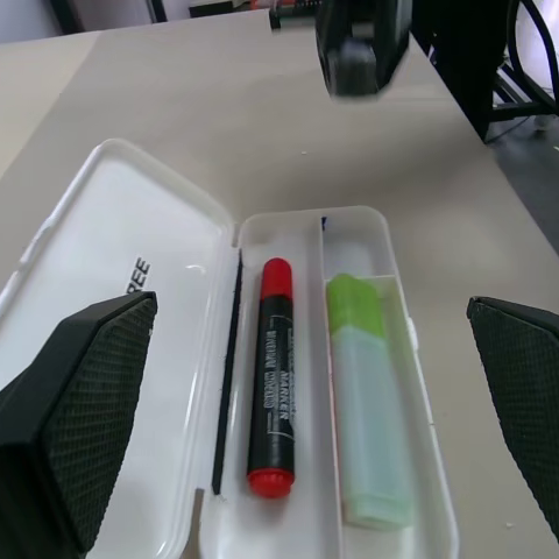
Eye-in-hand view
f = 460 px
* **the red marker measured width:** 1.7 cm
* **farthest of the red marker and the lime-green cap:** the lime-green cap
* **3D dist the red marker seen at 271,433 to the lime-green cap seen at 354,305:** 7.4 cm
